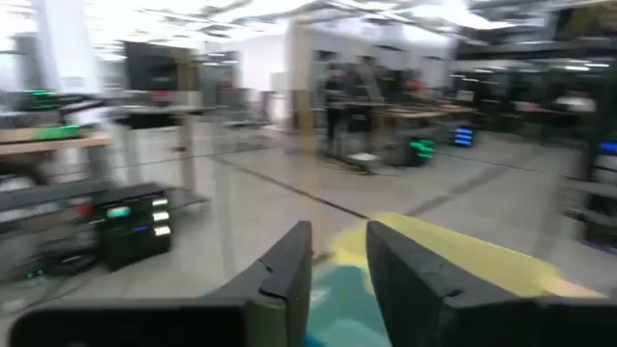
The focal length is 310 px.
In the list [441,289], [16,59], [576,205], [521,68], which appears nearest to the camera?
[441,289]

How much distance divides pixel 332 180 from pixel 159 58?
2.34 meters

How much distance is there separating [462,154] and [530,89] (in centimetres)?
165.4

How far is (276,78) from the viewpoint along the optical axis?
5588 millimetres

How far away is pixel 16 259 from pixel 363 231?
8.888 ft

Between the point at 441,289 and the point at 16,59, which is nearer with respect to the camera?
the point at 441,289

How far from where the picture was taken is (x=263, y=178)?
400.0 centimetres

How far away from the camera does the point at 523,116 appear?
5434 millimetres

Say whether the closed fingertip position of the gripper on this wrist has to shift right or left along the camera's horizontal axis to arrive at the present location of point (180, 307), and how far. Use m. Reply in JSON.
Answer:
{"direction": "left", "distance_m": 0.025}

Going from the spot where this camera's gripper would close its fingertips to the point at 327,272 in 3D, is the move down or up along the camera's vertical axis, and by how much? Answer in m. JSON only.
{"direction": "down", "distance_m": 0.070}

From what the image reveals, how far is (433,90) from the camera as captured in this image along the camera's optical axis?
18.131ft

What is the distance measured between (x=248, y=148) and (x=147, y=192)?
3373mm

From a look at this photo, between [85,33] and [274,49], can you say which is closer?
[85,33]

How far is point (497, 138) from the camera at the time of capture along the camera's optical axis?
5.62m

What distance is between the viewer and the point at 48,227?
6.975ft

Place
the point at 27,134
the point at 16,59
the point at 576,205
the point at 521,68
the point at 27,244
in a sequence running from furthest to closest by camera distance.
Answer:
the point at 521,68 > the point at 16,59 > the point at 27,244 > the point at 27,134 > the point at 576,205

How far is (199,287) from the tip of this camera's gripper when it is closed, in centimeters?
202.4

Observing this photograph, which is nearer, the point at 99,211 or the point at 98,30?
the point at 99,211

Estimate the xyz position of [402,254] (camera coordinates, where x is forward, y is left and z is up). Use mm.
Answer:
(77, -23, -19)

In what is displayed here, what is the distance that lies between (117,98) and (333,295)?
2.66m

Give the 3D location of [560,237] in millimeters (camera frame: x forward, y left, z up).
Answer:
(2582, -2088, -510)

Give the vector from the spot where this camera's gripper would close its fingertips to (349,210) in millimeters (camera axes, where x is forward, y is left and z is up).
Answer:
(2965, -367, -315)

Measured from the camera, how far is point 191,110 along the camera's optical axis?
266.6 cm

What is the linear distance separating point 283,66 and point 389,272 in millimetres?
5843

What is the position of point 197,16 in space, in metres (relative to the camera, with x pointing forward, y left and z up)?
(4.607, 1.694, 2.377)

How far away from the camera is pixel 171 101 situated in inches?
100.12

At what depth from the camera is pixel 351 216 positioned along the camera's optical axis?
294.8cm
